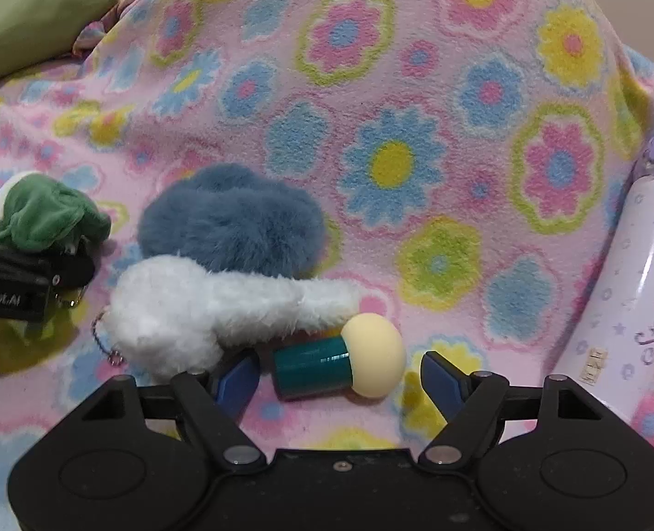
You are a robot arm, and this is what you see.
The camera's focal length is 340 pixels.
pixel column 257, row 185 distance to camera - 7 in
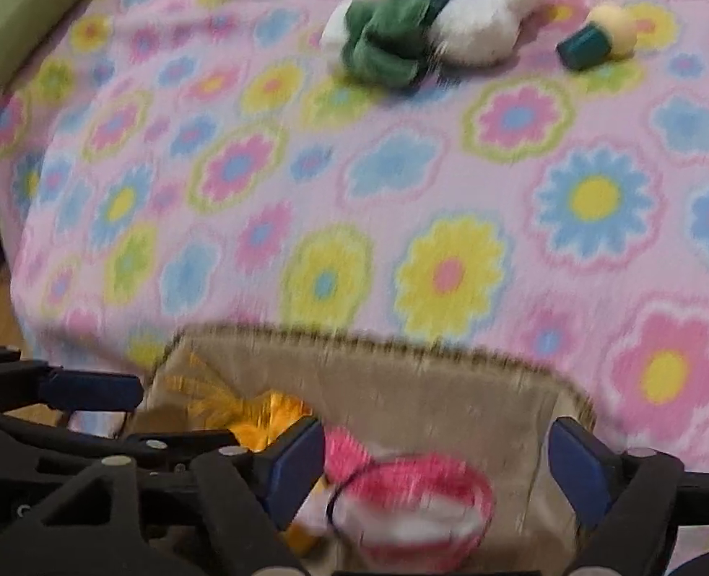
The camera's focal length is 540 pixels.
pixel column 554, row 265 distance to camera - 9 in
